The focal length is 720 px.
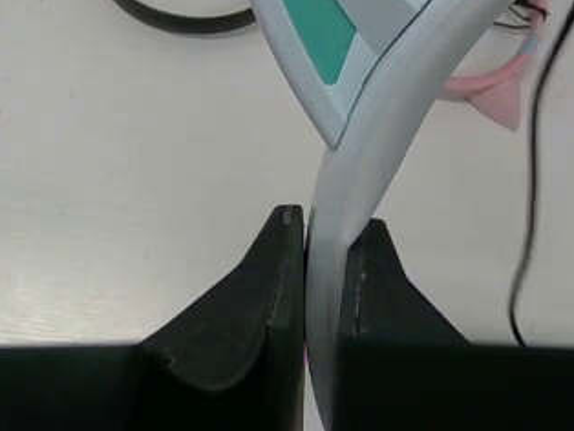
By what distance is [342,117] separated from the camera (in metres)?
0.117

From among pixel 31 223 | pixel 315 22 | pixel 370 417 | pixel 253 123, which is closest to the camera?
pixel 370 417

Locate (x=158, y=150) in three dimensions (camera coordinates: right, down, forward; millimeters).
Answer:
(-93, -48, 536)

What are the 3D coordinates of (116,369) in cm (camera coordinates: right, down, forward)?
(-0.9, 0.8, 4.1)

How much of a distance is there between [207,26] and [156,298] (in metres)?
0.207

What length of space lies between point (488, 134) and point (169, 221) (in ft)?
0.892

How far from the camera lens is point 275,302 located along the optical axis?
0.097 m

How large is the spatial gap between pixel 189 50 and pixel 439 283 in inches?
10.43

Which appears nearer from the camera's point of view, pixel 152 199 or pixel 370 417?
pixel 370 417

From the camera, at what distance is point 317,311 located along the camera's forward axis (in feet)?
0.383

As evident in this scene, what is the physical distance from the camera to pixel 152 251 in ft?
1.696

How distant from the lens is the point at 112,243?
0.514 m

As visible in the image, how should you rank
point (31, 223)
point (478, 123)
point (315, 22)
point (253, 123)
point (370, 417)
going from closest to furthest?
point (370, 417), point (315, 22), point (31, 223), point (253, 123), point (478, 123)

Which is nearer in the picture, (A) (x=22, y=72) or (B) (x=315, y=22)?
(B) (x=315, y=22)

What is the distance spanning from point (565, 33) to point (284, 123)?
0.912 feet

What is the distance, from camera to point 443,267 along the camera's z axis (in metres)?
0.553

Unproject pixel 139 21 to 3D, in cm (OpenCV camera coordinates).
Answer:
(-11.3, -15.1, 55.8)

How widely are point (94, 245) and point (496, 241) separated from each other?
0.304 m

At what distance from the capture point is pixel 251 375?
0.068 metres

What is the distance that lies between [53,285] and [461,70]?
0.361 meters

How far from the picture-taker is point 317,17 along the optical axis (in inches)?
4.40

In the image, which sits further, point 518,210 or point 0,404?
point 518,210

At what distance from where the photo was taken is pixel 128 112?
53.9 centimetres
